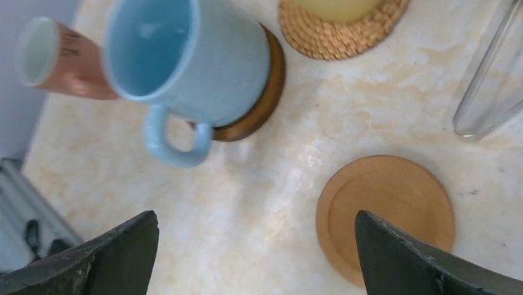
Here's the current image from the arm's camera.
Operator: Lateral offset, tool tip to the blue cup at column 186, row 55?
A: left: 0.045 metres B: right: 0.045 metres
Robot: A: left: 0.045 metres
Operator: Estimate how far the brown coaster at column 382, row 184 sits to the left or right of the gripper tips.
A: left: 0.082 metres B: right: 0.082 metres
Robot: B: right: 0.082 metres
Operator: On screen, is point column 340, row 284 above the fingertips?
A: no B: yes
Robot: A: no
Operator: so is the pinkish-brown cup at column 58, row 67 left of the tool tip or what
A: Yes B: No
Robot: A: Yes
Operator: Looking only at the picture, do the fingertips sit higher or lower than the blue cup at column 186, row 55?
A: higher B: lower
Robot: B: lower
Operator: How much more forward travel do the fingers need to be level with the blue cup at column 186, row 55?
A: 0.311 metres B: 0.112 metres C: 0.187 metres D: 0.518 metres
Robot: B: 0.112 metres
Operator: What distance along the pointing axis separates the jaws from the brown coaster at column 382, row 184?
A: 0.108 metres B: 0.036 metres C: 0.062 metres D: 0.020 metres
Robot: C: 0.062 metres
